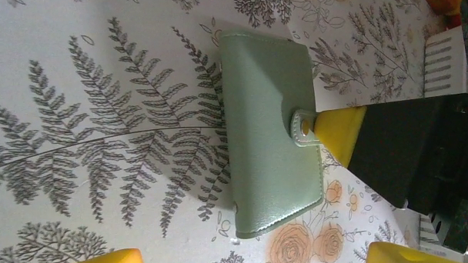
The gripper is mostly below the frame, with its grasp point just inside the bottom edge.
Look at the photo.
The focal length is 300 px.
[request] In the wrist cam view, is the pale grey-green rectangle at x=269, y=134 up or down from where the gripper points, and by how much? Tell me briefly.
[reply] Jog 0.010 m up.
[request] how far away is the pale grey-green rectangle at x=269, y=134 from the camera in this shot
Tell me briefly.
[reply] It's roughly 0.158 m from the lens.
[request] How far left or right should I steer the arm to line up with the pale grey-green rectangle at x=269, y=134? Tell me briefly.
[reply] About 0.009 m right, I think.
